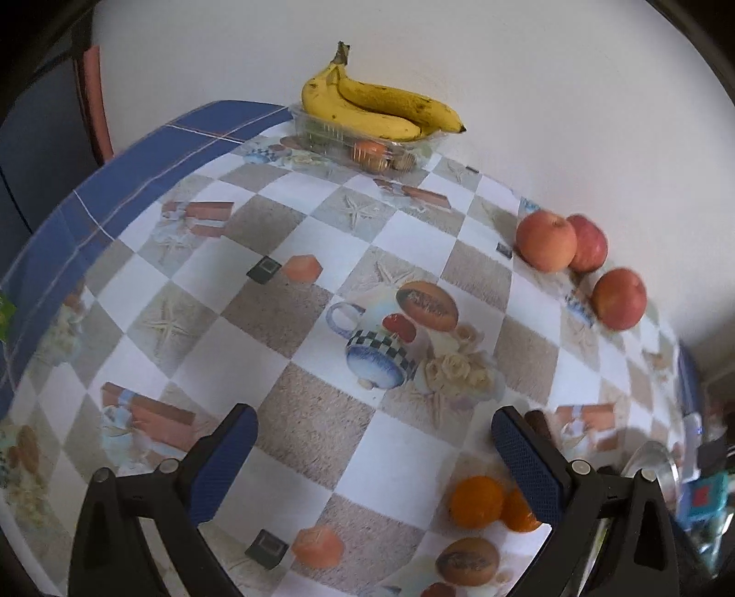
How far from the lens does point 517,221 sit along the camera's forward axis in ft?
1.046

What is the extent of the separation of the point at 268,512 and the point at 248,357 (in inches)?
4.02

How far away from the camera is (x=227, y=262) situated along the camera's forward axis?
207mm

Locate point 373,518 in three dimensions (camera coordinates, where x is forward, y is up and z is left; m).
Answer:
(0.142, -0.119, -0.001)

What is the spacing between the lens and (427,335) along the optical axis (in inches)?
8.21

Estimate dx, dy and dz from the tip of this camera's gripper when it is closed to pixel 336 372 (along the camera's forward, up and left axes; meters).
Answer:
(0.054, 0.002, 0.023)

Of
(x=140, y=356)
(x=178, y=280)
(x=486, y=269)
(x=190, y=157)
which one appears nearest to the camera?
(x=140, y=356)

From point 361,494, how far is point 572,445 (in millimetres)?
184

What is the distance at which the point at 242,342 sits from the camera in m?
0.181

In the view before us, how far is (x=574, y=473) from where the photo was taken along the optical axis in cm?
5.9

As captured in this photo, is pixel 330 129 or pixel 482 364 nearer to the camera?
pixel 482 364

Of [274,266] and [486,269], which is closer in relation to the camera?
[274,266]

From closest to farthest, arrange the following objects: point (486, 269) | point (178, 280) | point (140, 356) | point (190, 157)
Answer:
point (140, 356) → point (178, 280) → point (486, 269) → point (190, 157)

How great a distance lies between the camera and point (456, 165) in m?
0.354

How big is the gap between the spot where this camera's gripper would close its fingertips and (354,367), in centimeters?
5.9

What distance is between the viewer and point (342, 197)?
26.3cm

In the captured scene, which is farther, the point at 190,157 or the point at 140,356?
the point at 190,157

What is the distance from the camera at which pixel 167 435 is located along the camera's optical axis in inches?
5.45

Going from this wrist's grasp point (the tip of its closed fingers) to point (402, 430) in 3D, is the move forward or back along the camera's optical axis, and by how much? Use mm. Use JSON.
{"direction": "forward", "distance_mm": 43}

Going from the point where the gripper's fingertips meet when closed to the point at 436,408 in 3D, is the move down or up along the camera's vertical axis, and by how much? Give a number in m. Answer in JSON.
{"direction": "down", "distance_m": 0.024}

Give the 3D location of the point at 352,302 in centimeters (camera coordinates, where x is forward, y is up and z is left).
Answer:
(21.0, 1.5, 1.5)

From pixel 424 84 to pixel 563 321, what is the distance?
1.173 ft

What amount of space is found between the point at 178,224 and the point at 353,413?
9.41 inches

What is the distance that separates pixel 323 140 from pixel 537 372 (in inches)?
13.80

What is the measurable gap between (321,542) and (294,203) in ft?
0.915

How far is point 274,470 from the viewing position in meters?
0.146

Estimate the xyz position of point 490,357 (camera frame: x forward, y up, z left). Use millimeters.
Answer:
(208, -27, -93)
